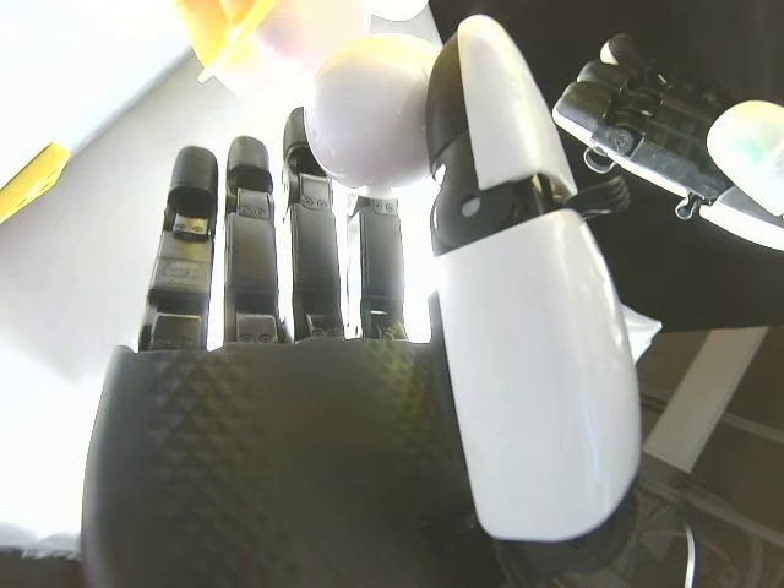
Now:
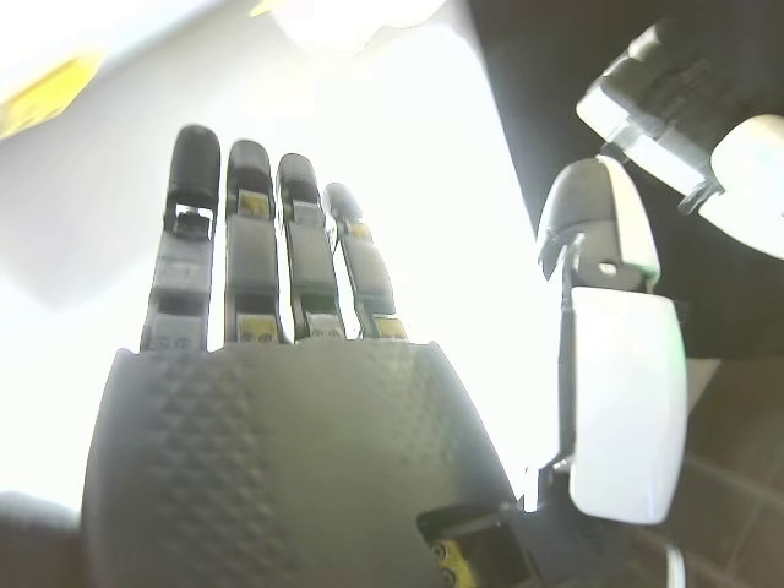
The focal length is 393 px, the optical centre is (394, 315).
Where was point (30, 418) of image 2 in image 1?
[72, 469]
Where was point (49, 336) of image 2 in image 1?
[78, 397]
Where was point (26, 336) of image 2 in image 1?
[58, 400]
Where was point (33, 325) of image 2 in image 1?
[63, 389]
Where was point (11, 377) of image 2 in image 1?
[51, 437]
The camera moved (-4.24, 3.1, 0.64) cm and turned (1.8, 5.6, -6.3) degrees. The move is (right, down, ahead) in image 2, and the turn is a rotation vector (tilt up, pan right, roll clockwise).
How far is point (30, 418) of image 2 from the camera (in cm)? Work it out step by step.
Same point in image 1: (72, 469)
Lens distortion: too large to triangulate
Estimated depth ≈ 27.8 cm
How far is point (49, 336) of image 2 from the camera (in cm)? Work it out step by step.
Same point in image 1: (78, 397)
Lens distortion: too large to triangulate
Estimated depth ≈ 27.6 cm
